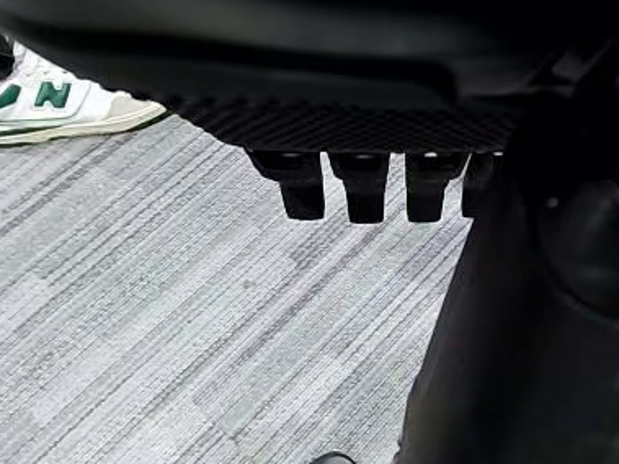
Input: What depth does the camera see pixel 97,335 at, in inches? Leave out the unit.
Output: 25.9
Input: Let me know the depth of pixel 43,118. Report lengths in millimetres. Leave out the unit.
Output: 716
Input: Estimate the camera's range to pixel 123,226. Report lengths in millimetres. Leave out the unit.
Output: 705
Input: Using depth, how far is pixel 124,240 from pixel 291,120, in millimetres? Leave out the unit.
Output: 660
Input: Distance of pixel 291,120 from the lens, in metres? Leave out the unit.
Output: 0.077
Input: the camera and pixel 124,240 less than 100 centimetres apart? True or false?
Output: true
